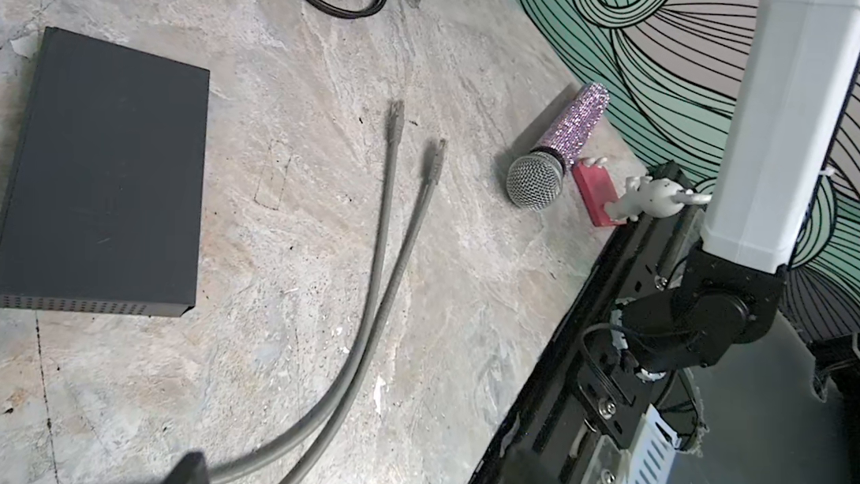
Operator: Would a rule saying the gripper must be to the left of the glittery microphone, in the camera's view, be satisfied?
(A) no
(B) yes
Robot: B
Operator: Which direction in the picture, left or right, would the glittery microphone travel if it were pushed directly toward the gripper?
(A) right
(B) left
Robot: B
